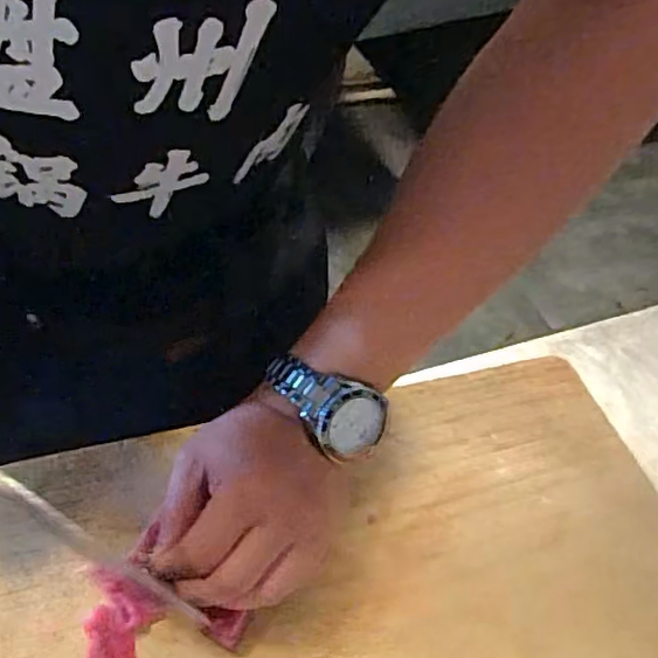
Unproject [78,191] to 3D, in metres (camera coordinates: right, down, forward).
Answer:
(-0.105, -0.057, 0.280)

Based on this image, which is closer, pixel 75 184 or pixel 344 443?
pixel 75 184

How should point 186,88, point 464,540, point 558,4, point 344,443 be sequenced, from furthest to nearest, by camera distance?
point 464,540, point 344,443, point 558,4, point 186,88

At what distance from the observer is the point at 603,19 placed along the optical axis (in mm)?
310

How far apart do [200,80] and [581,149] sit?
0.560 feet

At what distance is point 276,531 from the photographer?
1.022 feet

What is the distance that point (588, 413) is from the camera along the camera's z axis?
0.47m

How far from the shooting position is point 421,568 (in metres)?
0.39

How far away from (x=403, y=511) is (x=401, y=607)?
0.193 ft

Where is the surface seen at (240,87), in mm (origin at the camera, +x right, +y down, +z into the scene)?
(-34, -84, 259)

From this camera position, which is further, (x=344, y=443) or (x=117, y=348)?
(x=117, y=348)

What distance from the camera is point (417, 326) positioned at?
359mm

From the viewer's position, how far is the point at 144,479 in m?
0.38

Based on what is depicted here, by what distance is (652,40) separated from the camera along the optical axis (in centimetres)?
31.1

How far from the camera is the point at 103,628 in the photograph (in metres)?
0.32

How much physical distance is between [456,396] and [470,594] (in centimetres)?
13.2

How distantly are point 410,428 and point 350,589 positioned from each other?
0.12m

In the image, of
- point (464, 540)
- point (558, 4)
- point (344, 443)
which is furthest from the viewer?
point (464, 540)

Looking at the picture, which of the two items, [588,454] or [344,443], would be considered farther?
[588,454]

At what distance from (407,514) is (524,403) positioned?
0.11m

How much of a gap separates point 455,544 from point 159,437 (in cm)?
19.1

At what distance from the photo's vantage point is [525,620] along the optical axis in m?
0.38

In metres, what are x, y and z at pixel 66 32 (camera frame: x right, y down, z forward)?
(-0.084, -0.092, 0.219)
